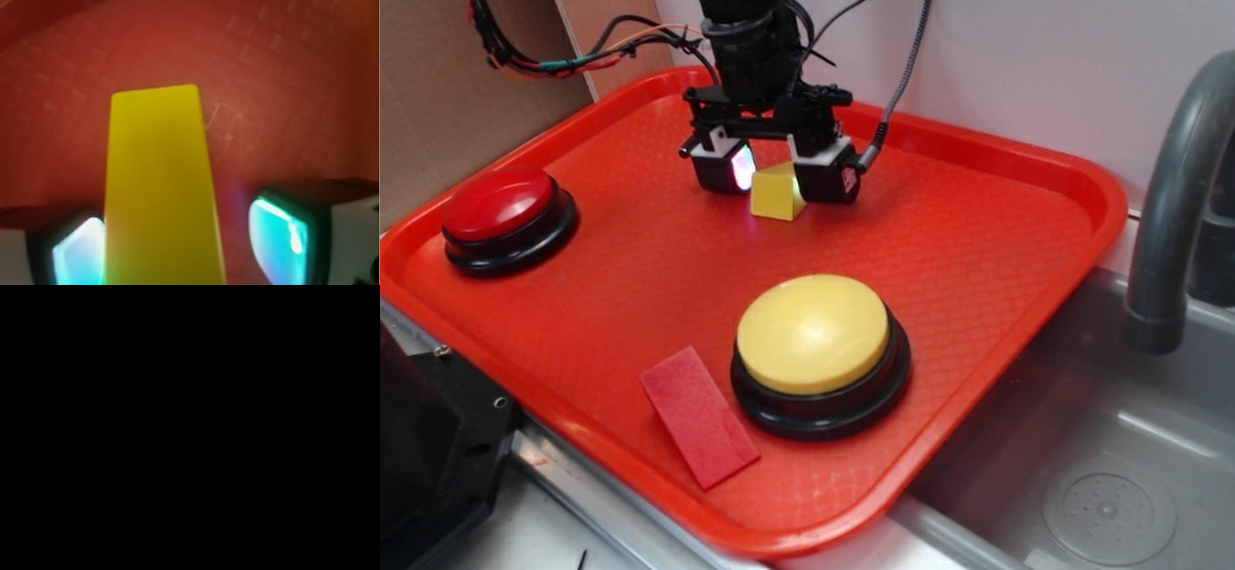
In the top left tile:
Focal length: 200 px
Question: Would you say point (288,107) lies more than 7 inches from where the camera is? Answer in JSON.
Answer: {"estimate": false}

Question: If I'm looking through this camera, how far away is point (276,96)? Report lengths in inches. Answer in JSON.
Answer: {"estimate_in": 4}

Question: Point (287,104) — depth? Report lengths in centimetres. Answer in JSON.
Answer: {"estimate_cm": 9}

